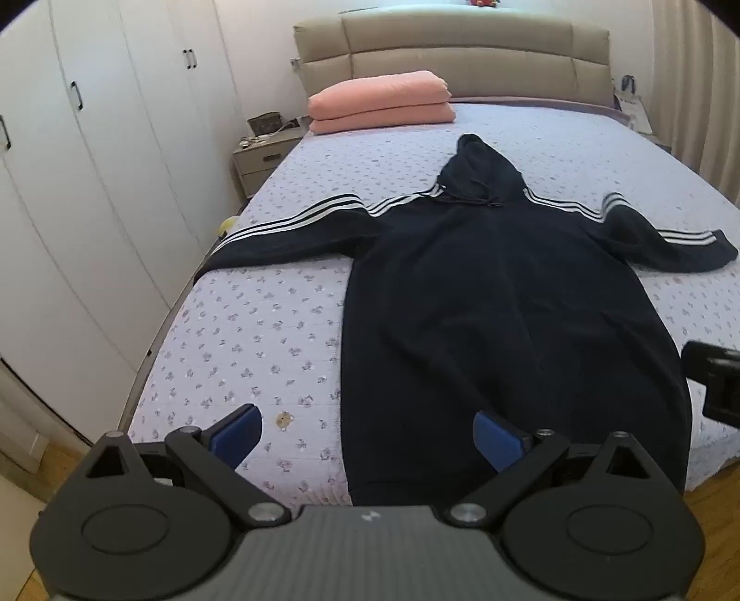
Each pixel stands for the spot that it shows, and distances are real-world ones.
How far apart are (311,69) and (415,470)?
6.633 feet

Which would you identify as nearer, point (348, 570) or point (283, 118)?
point (348, 570)

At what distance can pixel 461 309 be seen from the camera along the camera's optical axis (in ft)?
1.50

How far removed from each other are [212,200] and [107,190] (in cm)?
73.1

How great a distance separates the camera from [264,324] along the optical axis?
51.2 centimetres

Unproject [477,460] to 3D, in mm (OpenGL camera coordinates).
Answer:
(106, -133, -321)

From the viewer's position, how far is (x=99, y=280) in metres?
0.91

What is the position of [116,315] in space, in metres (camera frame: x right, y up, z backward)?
(-0.924, 0.047, -1.003)

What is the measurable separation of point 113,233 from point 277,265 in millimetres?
872

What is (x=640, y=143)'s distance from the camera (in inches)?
42.04

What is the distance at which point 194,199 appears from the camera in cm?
144.6

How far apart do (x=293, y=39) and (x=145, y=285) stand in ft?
5.44

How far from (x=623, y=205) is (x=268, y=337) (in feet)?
2.31

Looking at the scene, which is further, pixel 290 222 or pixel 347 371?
pixel 290 222

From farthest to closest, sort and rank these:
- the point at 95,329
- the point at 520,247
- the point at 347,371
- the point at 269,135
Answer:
the point at 269,135, the point at 95,329, the point at 520,247, the point at 347,371

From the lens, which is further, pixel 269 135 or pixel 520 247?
pixel 269 135

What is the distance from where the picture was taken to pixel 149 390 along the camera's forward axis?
45.8cm

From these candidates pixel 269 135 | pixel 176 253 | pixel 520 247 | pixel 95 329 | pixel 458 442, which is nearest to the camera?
pixel 458 442

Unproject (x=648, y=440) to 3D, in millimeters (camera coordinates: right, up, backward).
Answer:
(319, -129, -289)

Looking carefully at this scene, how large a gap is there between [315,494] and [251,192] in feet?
6.40

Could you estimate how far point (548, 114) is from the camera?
1.34 m

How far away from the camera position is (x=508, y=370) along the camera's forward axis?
0.37m

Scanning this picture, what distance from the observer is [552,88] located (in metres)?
1.43
